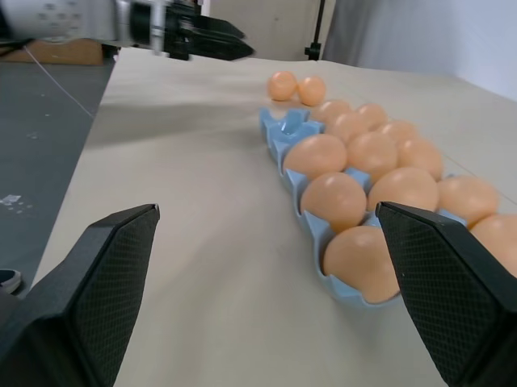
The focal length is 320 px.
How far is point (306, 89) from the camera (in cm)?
44.6
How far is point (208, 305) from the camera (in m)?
0.171
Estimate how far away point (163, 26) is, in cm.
31.0
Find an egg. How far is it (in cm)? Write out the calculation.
Location: (334, 197)
Edges: (309, 184), (363, 216)
Size in the image = √((363 − 309)² + (216 − 184)²) = 63 px
Actual size ≈ 3.9 cm
Depth = focal length × actual size / size in the image = 320 × 3.9 / 63 = 19.8 cm
